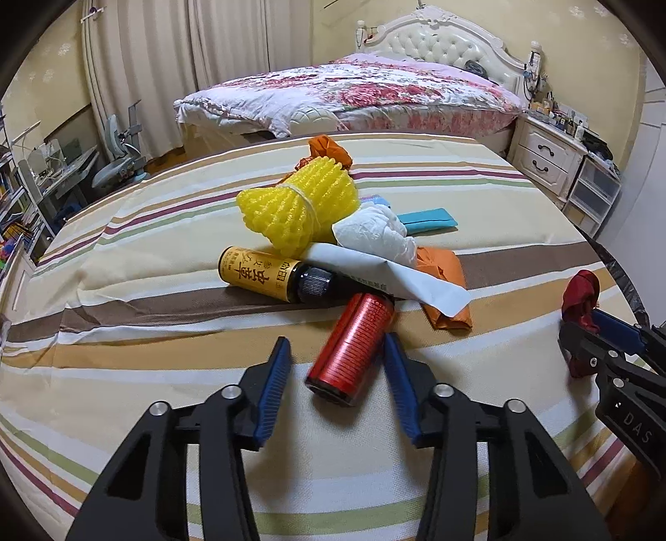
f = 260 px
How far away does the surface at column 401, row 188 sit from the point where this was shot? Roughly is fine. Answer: 22 centimeters
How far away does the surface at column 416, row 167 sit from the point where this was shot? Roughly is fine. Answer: 25 centimeters
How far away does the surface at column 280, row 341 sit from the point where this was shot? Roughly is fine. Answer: 11 centimeters
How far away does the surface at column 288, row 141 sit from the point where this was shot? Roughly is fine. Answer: 31 centimeters
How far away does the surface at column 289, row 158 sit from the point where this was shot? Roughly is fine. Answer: 27 centimeters
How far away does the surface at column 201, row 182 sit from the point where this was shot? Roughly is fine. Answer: 25 centimeters
